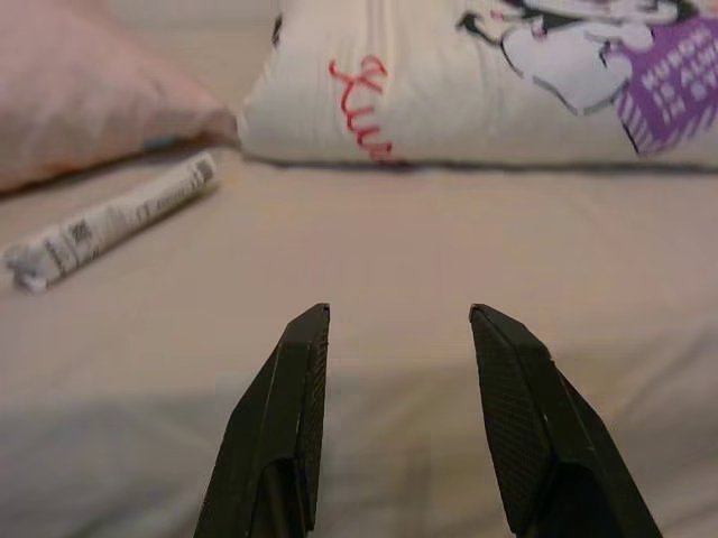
[request] Tell me how far into the scene the tube located at (111,219) sits, measured from the camera. No need to be exact. Reply in plain English.
[reply] 26 centimetres.
[request] I'm wondering how far the tube located at (111,219) is from the point at (665,446). No need to be exact. Reply in plain English.
[reply] It's about 33 centimetres.
[request] Camera distance of the point at (214,248)? No need to be exact. Reply in plain English.
[reply] I'd say 27 centimetres.
[request] Depth of the point at (193,429) from the viewer? No need to be exact. Reply in plain English.
[reply] Estimated at 19 centimetres.
